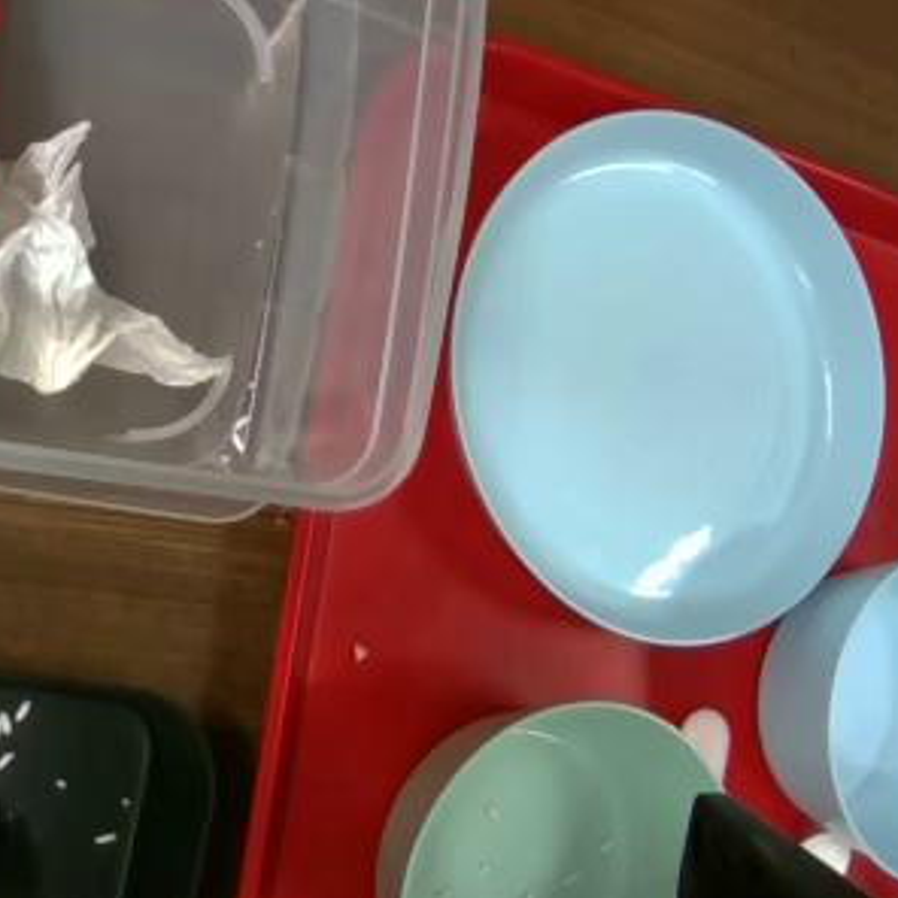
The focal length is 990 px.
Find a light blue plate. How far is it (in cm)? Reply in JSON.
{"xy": [665, 326], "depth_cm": 35.9}
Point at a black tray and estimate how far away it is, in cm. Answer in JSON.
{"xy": [110, 741], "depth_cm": 28.4}
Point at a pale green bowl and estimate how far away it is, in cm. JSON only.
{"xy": [535, 832], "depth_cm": 33.2}
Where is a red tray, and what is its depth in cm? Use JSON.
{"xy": [429, 644], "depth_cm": 32.3}
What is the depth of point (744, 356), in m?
0.371
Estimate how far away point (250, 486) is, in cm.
20.1
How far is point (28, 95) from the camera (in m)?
0.283
